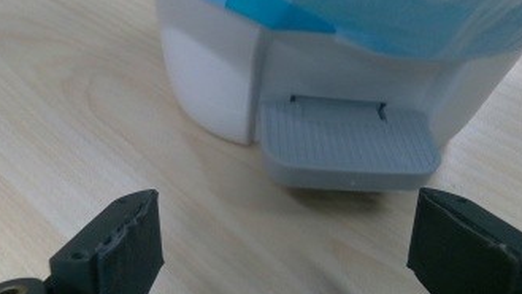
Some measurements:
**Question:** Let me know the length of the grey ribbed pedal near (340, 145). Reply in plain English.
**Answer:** It comes to about 67 mm.

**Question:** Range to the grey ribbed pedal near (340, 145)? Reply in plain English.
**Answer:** Maybe 129 mm.

